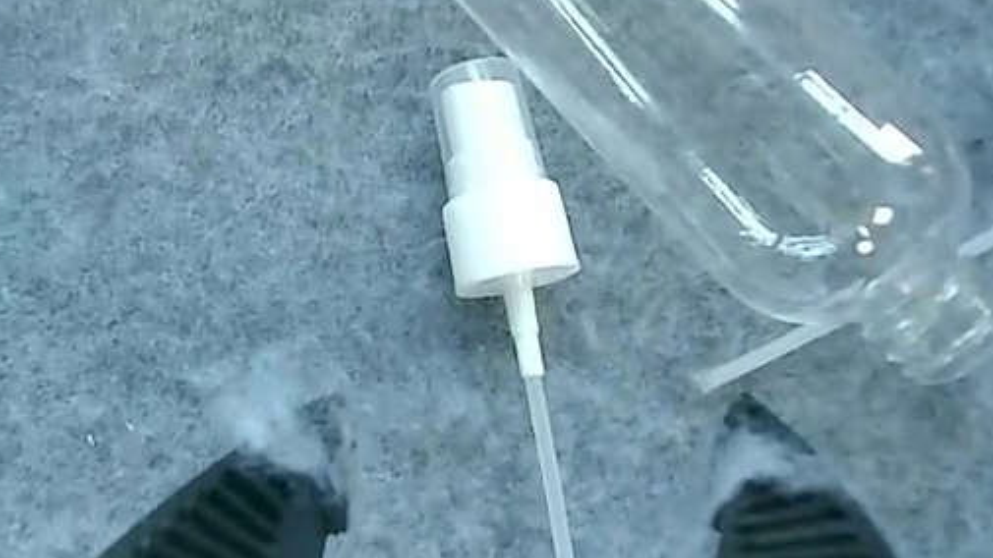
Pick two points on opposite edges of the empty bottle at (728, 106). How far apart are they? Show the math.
Real span ≈ 5.2 cm
Edge pixels: (638, 195), (829, 8)
Span in pixels = sqrt((829 - 638)^2 + (195 - 8)^2) = 267 px
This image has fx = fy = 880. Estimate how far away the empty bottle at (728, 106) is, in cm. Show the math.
Distance from the camera = focal length * real span / span in pixels = 880 * 5.2 / 267 = 17.1 cm
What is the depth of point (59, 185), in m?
0.19
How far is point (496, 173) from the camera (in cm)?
16.0
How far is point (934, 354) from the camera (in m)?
0.16
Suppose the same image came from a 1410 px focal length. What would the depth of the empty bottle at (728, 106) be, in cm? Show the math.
Distance from the camera = focal length * real span / span in pixels = 1410 * 5.2 / 267 = 27.5 cm
